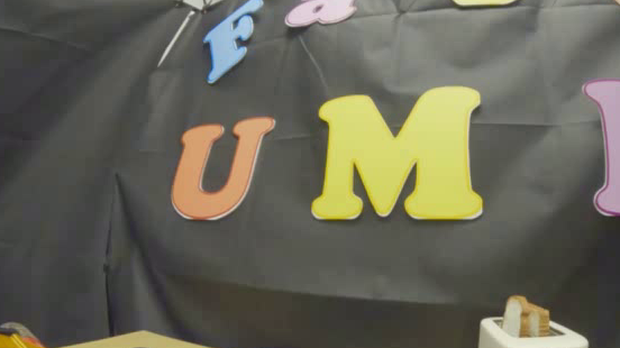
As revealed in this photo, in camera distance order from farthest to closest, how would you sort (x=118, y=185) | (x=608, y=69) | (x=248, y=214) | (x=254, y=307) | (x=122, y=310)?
(x=118, y=185)
(x=122, y=310)
(x=248, y=214)
(x=254, y=307)
(x=608, y=69)

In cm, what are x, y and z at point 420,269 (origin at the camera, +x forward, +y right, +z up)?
(60.6, 19.5, -19.5)

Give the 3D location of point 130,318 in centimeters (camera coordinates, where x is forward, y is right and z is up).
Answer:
(91.0, -57.0, -42.9)

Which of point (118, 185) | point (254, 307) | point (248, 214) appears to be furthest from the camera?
point (118, 185)

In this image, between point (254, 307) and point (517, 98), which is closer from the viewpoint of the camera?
point (517, 98)

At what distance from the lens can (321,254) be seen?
711 millimetres

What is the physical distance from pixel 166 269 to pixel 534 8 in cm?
117.0

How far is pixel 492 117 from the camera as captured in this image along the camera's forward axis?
2.059 feet

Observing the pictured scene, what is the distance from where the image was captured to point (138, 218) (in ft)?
3.199

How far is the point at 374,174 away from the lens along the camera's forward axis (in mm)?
719

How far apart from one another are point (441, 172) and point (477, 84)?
23.1 centimetres

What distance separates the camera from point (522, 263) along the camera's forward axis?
51.6 centimetres

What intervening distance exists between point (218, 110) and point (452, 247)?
0.782 metres

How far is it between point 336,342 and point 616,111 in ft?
2.441

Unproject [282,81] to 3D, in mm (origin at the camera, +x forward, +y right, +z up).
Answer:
(964, -87, 285)

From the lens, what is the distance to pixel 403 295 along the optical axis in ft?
1.979

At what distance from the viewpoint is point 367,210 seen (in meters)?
0.701

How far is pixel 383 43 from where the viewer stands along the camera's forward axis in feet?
2.781

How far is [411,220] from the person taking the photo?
64.8cm

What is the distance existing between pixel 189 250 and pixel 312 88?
54.1 cm

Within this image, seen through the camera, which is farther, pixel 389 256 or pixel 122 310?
pixel 122 310

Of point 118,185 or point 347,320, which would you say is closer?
point 347,320

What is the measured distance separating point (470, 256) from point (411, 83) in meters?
0.438
